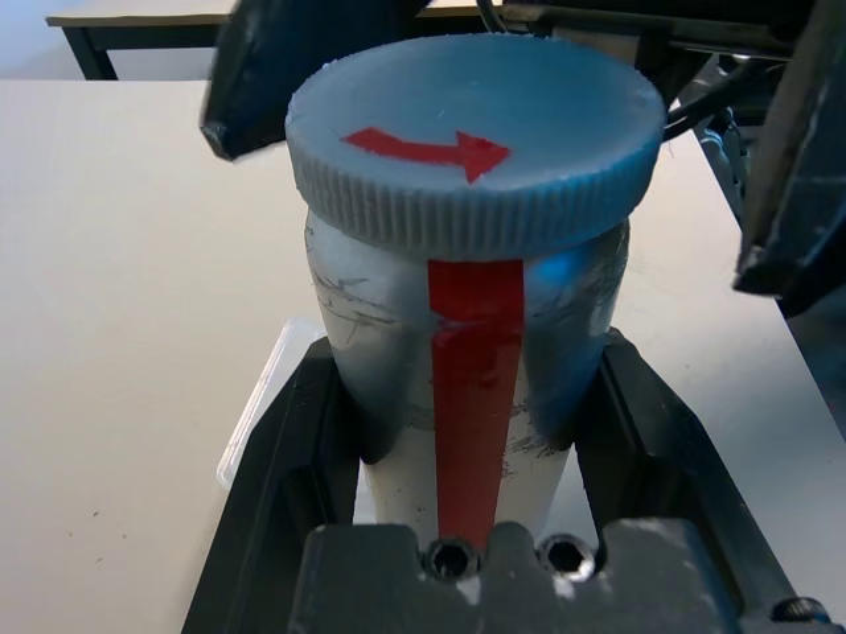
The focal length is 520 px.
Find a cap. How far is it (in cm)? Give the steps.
Location: (489, 145)
Edge pixels: (290, 147), (657, 147)
Apparent size = 657 − 290 = 367 px
Actual size ≈ 4.8 cm
Depth = focal length × actual size ÷ apparent size = 520 × 4.8 ÷ 367 = 6.8 cm
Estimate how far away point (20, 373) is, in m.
0.28
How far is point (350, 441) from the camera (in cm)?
10.2
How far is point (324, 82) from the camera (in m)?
0.08
